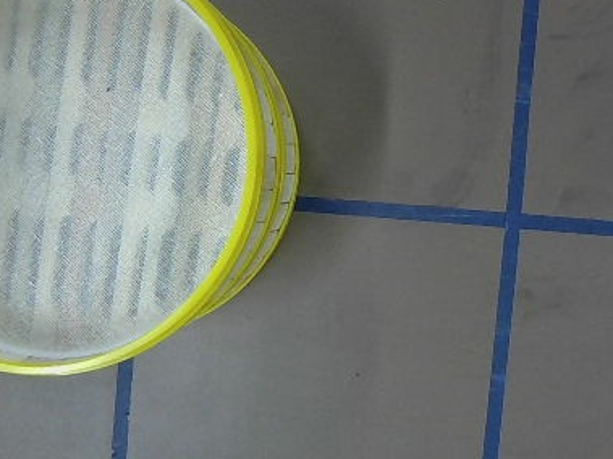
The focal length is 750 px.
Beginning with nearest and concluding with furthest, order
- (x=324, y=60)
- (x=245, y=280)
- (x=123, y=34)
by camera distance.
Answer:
(x=123, y=34)
(x=245, y=280)
(x=324, y=60)

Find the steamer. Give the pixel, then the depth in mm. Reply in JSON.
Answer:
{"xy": [62, 147], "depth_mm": 415}

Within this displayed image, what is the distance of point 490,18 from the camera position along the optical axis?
18.32 inches

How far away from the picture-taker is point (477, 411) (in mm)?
483

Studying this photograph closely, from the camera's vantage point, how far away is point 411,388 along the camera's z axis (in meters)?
0.487

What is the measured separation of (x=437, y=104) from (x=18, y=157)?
246 millimetres

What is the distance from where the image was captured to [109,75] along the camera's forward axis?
0.406m

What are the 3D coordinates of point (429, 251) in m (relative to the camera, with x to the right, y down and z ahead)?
(0.080, 0.014, 0.480)

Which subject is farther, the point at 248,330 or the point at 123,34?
the point at 248,330

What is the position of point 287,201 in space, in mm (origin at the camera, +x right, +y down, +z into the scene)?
(-11, -17, 452)

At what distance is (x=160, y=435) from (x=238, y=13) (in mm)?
280

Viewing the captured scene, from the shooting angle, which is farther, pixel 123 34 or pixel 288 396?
pixel 288 396

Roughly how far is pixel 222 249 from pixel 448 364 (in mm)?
176

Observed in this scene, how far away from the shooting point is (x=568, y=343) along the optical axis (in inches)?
18.63

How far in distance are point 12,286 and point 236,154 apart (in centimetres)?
14.3

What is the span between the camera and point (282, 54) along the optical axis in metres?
0.483

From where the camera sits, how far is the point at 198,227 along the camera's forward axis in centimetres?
40.8

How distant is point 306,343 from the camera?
1.619ft
